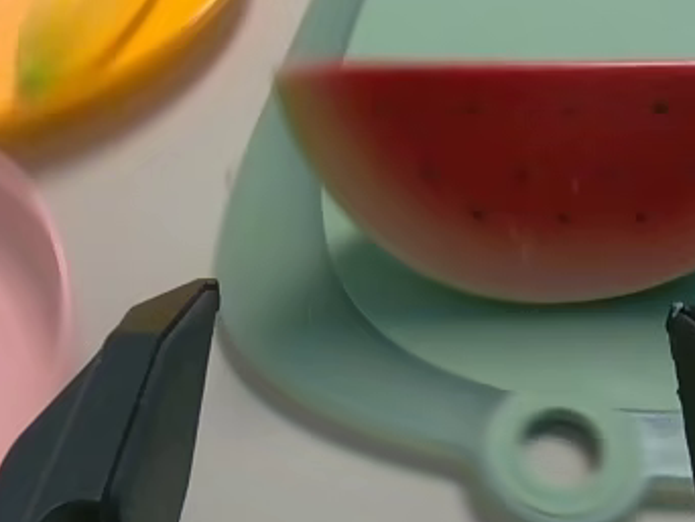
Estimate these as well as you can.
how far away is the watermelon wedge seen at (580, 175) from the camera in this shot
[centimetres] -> 18.4 centimetres
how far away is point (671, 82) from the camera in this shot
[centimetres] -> 16.7 centimetres
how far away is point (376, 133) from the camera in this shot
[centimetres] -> 18.6 centimetres
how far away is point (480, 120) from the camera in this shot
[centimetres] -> 18.0 centimetres
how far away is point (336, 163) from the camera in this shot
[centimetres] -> 19.7 centimetres
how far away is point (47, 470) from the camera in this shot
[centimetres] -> 8.2 centimetres
